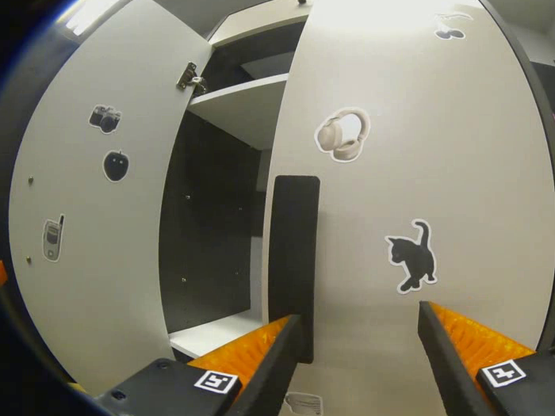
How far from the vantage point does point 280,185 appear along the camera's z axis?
0.185 meters

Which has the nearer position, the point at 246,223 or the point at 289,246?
the point at 289,246

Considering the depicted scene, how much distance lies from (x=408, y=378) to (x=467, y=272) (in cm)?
11.6

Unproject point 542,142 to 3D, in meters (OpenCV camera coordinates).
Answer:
(0.221, -0.068, 0.118)

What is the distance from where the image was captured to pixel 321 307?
0.615 ft

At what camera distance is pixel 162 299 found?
0.381 meters

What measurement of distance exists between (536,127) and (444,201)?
0.425 feet

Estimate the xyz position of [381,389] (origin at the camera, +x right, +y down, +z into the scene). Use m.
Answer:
(0.072, 0.180, 0.151)

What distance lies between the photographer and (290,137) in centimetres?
22.9

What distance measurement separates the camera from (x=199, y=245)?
48.0cm

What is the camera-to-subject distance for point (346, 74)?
21.7 cm

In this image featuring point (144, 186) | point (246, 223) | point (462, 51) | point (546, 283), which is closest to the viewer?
point (546, 283)

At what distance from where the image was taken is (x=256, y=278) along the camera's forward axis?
0.628m

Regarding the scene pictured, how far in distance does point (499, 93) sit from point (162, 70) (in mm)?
462

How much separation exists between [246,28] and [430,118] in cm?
41.0

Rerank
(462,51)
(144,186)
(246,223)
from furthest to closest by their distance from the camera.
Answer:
(246,223) > (144,186) > (462,51)

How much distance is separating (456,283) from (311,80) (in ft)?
0.844

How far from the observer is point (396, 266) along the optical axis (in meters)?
0.166

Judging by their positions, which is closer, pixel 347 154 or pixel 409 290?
pixel 409 290

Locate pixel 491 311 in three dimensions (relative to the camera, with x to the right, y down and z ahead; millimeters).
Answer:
(153, 94, 125)

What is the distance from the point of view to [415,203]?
168 mm

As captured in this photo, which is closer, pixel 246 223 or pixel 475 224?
pixel 475 224

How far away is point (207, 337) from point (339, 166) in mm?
413
